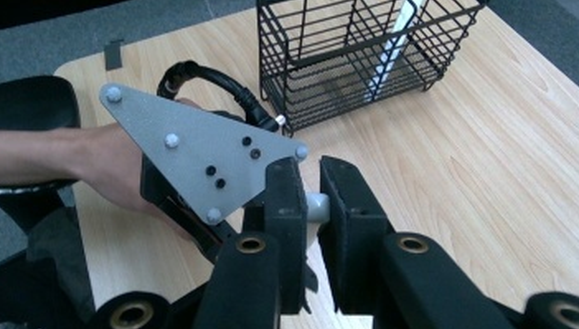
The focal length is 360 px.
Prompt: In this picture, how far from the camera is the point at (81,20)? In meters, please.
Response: The point at (81,20) sits about 1.432m away.

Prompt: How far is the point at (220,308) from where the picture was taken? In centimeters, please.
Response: Around 5.4cm.

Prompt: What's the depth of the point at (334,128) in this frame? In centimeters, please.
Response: Its depth is about 41.6cm.

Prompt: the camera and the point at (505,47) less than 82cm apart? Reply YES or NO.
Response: YES

